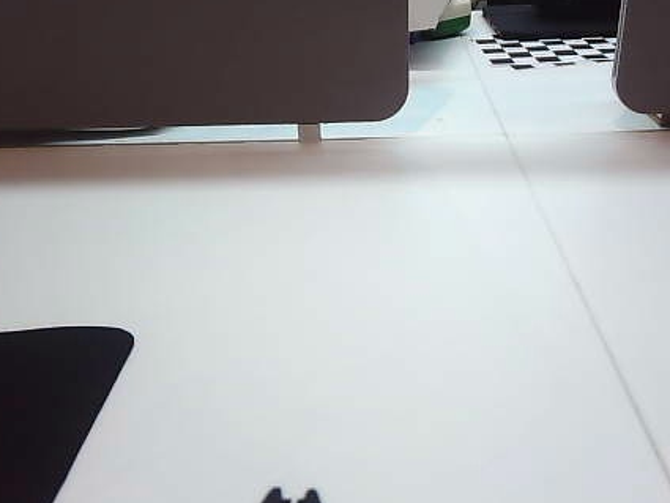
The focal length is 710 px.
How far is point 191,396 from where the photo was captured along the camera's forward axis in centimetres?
38.2

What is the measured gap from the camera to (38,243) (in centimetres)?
55.4

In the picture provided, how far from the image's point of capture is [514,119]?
768 mm

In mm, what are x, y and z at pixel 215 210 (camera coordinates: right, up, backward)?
(-98, 34, -593)

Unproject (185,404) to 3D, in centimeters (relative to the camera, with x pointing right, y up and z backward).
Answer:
(-7.7, -7.9, -37.7)

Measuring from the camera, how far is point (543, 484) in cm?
31.4

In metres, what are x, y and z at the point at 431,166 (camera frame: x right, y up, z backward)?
(0.089, 0.079, -0.656)

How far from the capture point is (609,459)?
324mm

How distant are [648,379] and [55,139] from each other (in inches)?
25.03

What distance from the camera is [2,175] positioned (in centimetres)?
68.7

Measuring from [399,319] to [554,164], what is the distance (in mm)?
291

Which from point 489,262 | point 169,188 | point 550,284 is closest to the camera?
point 550,284

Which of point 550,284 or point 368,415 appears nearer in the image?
point 368,415

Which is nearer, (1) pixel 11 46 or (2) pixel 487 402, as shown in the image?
(2) pixel 487 402

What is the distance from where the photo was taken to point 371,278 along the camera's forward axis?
0.482 meters

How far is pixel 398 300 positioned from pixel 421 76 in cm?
55.7

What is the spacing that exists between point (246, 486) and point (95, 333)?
0.534 feet

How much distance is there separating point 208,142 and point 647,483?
0.552 m

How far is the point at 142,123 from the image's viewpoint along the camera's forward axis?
72.6 cm

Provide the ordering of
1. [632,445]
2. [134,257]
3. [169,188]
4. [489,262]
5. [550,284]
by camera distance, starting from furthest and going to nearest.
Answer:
[169,188] → [134,257] → [489,262] → [550,284] → [632,445]

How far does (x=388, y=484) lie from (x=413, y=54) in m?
0.839

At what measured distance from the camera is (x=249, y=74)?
69.3 centimetres

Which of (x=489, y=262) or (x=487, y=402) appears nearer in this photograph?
(x=487, y=402)
